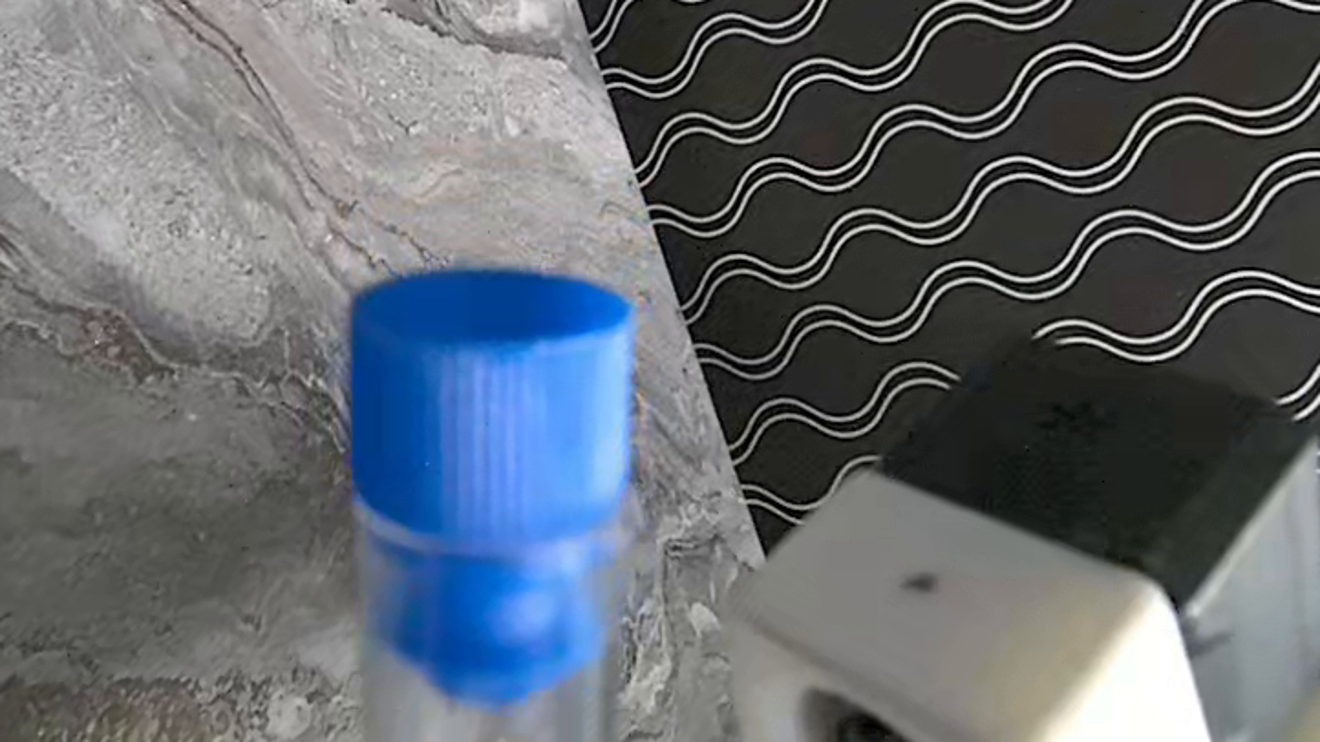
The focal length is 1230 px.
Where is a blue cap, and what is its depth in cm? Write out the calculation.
Location: (447, 419)
Edges: (355, 486), (628, 486)
Size in the image = 628 - 355 = 273 px
Real size ≈ 1.6 cm
Distance = focal length * real size / size in the image = 1230 * 1.6 / 273 = 7.2 cm
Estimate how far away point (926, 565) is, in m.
0.10
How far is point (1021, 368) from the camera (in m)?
0.12
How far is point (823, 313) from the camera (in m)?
0.69
